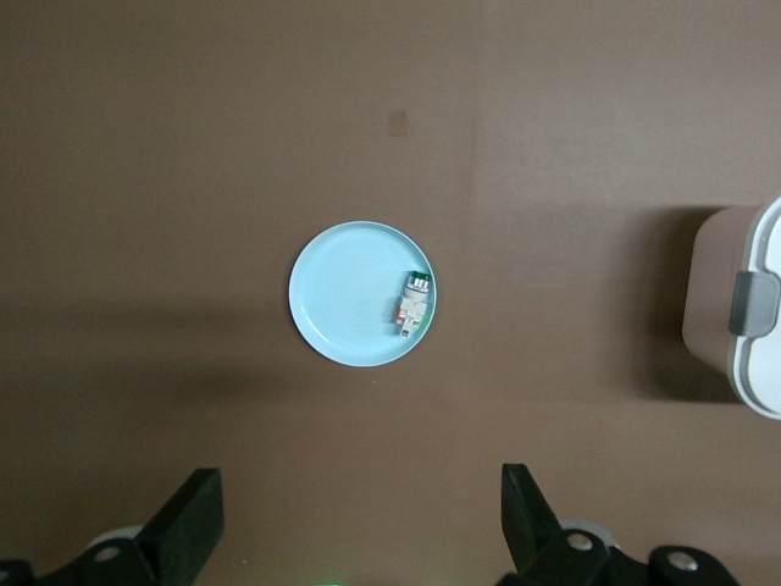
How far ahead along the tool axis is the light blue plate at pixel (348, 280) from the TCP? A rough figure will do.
Looks like 0.44 m.
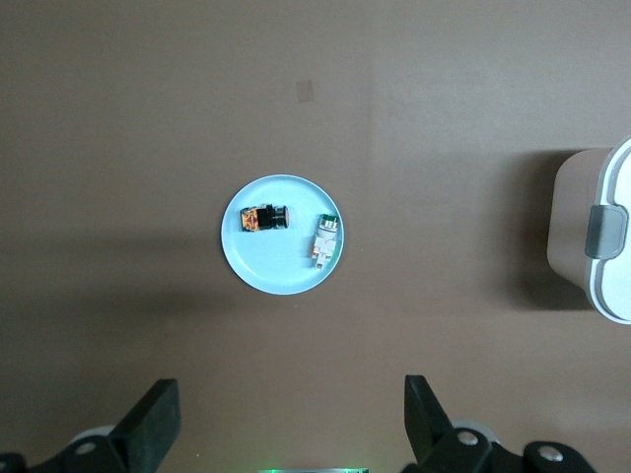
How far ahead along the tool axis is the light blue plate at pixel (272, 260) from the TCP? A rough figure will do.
Looks like 0.43 m.
